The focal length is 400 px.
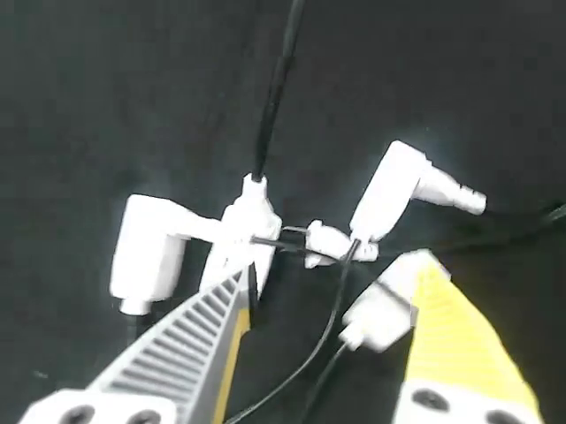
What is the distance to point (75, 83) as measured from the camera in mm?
260

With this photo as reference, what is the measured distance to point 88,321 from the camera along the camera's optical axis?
0.208 metres

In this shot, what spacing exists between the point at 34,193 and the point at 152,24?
0.465ft

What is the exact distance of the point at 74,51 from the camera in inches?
10.63

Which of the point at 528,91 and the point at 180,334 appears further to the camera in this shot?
the point at 528,91

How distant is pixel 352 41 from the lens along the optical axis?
28.9cm

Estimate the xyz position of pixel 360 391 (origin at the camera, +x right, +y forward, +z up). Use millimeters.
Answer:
(40, 205, -92)

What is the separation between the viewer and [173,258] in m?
0.205

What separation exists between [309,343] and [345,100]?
0.518 ft

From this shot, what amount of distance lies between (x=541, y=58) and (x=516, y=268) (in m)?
0.167

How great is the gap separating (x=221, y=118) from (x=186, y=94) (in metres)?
0.030

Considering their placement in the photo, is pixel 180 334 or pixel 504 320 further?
pixel 504 320

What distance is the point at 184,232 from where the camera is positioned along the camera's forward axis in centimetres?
19.6

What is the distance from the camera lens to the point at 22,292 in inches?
8.31

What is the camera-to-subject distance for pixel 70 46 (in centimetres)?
27.1

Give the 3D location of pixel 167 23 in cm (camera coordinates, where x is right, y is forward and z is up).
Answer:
(-8.1, 28.3, 13.4)

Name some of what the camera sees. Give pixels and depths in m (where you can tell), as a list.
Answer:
- L-shaped white block (146,254): 0.193 m
- thin black cable (329,322)
- small white connector (326,243): 0.217 m
- angled two-prong plug (400,183): 0.212 m

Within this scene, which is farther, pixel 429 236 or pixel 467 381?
pixel 429 236
